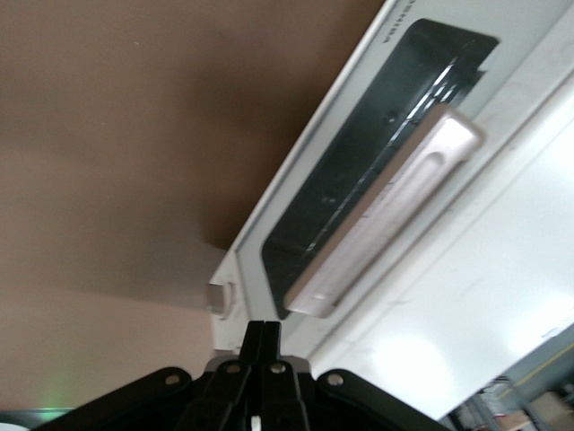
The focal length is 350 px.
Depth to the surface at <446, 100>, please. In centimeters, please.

19

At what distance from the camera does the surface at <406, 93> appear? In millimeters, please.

257

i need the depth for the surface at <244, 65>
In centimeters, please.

29

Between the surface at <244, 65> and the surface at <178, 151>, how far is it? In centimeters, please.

10

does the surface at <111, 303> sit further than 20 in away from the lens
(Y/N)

N

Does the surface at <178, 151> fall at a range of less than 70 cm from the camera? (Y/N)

Y

